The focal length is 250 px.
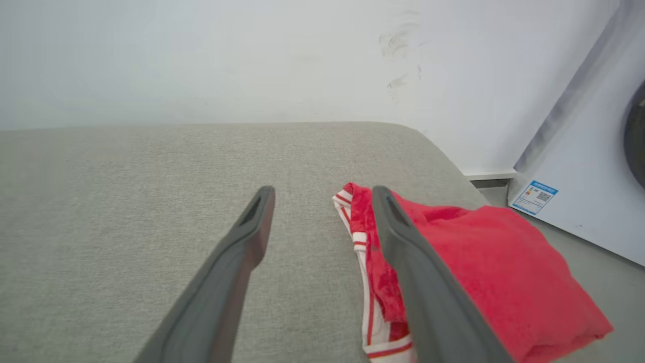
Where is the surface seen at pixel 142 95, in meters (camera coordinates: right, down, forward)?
(-0.383, -0.179, 0.515)

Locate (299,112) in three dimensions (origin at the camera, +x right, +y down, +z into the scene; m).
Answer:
(-0.054, -0.159, 0.591)

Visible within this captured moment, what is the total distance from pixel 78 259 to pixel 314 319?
20.2 centimetres

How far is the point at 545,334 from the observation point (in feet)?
0.49

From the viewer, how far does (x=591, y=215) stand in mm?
730

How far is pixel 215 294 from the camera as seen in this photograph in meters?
0.06

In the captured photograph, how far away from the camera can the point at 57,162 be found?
29.5 cm

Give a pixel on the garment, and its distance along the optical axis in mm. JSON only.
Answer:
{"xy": [484, 273], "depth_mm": 176}

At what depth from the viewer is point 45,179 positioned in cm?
26.7

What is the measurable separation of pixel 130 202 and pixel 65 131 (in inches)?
9.93

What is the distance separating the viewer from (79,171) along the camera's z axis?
11.10 inches

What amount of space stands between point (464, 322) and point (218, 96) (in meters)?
0.59

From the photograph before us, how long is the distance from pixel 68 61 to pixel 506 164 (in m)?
1.18

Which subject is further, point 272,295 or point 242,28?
point 242,28

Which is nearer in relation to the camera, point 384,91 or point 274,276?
point 274,276

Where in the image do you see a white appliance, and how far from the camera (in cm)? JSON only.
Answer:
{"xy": [579, 166], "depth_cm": 69.0}

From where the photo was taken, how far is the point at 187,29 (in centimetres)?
45.6

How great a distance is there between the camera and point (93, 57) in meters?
0.46
